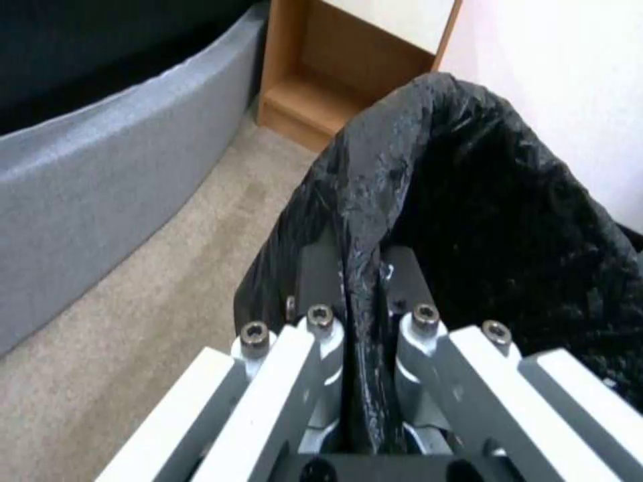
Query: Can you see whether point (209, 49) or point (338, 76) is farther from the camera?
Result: Point (338, 76).
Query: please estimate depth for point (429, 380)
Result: 3.4 in.
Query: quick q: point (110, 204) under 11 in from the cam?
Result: No.
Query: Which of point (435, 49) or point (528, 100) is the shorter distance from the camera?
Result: Point (435, 49).
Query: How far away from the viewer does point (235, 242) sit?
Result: 24.0 in.
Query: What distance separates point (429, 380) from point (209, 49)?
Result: 25.9 in.
